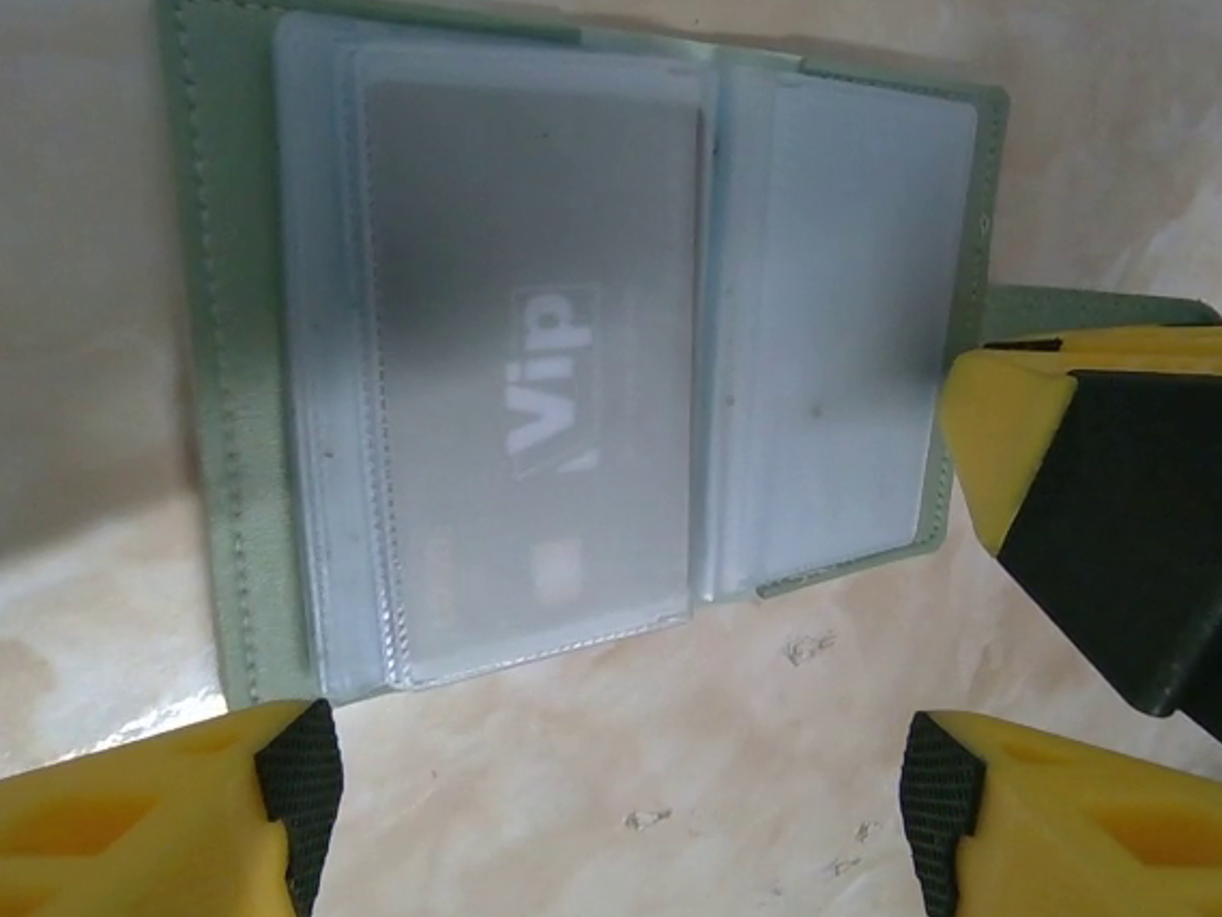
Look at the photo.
depth of the grey Vip card located at (531,211) = 13 centimetres
the grey Vip card located at (531,211) max extent = 9 centimetres
true distance the grey Vip card located at (531,211) to the green cover located at (215,18) = 5 centimetres
